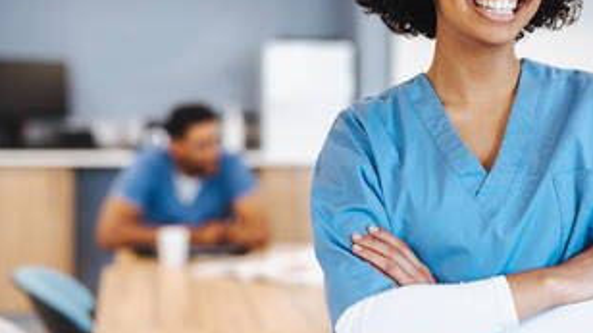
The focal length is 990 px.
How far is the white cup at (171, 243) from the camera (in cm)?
350.6
